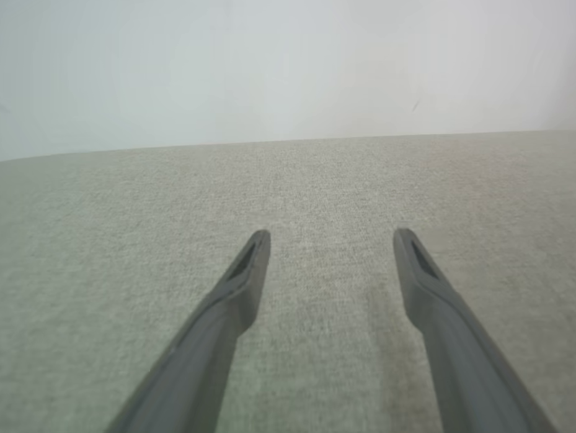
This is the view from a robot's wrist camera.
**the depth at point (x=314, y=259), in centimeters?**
15.0 centimeters

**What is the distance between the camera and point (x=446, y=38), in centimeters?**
43.5 centimeters

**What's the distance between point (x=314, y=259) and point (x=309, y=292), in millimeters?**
24 millimeters

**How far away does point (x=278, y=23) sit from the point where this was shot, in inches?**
16.6 inches

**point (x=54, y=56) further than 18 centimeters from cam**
yes

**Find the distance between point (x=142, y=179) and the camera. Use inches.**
9.5 inches

